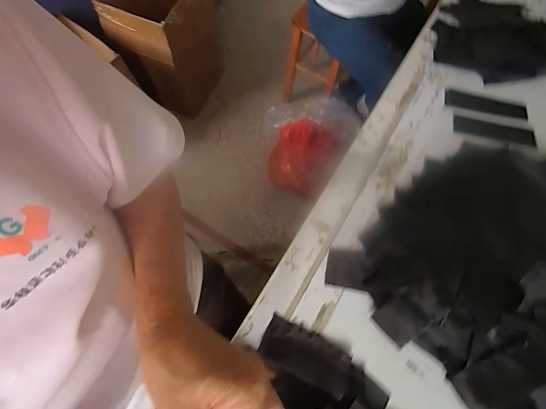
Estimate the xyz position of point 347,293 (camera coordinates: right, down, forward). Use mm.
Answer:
(107, 128, 393)

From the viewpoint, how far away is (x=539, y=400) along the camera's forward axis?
33.0 centimetres

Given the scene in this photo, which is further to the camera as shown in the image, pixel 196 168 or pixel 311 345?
pixel 196 168

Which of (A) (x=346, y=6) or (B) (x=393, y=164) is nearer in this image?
(B) (x=393, y=164)

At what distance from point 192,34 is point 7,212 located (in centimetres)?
108.2

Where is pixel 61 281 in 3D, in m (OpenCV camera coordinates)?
(-0.123, 0.045, 0.160)

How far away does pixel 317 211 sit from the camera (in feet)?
1.434

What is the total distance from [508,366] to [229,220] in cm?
103.0

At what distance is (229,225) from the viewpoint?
122.9 centimetres

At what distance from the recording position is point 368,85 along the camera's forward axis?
1.173m

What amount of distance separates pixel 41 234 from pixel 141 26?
1125mm

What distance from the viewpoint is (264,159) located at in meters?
1.356

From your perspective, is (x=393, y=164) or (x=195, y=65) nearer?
(x=393, y=164)

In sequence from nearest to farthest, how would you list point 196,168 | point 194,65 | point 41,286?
point 41,286 < point 194,65 < point 196,168

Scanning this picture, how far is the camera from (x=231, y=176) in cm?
133.1

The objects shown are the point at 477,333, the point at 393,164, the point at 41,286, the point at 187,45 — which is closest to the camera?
the point at 41,286

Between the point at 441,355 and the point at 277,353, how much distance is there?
0.217 meters

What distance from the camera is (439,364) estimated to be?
36.5 cm

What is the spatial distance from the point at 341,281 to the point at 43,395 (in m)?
0.333

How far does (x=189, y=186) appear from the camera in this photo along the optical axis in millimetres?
1289

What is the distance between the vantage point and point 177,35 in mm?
998

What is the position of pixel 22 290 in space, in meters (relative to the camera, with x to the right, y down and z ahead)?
(-0.134, 0.046, 0.147)

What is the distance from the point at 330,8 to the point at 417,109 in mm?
586
